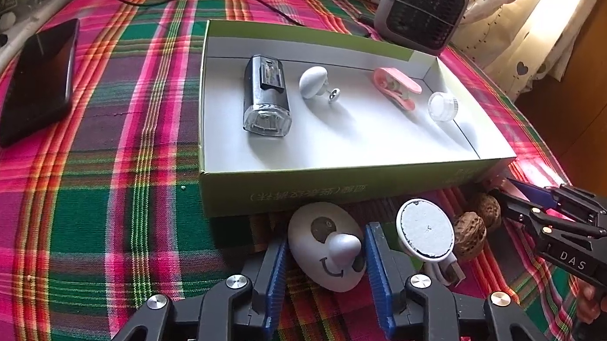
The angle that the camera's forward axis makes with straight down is 40°.
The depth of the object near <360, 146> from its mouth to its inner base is 0.036 metres.
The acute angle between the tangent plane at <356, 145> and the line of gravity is 89°.
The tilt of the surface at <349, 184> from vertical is 1°.
